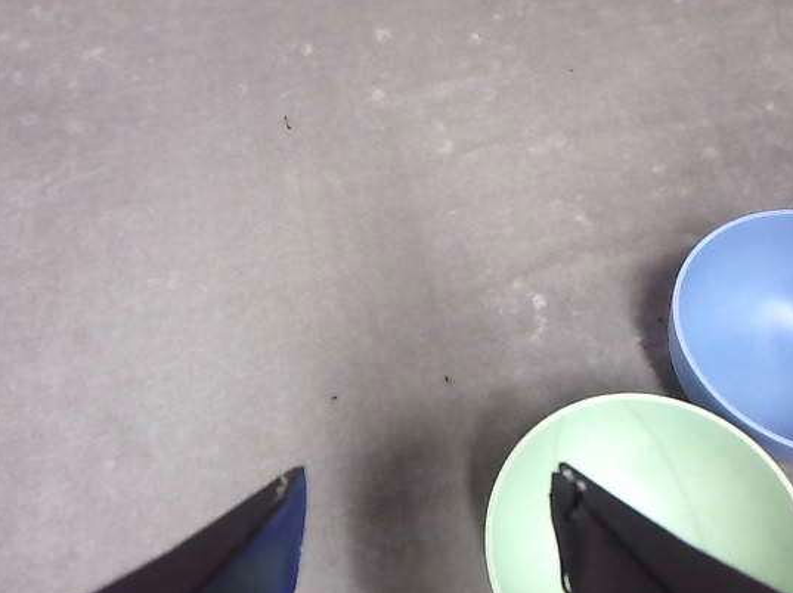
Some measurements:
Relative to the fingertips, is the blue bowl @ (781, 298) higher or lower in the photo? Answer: higher
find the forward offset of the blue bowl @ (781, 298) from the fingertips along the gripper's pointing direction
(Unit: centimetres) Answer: 30.2 cm
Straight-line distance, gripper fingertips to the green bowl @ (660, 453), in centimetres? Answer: 26.0 cm
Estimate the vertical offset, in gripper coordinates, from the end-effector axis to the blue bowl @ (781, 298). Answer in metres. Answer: down: 0.047 m
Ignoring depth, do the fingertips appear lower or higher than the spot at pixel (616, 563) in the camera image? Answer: higher
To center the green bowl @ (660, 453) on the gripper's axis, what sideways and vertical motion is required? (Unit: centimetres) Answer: right: 12.3 cm; down: 10.5 cm
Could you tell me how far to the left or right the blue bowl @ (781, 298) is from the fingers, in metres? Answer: right: 0.225 m
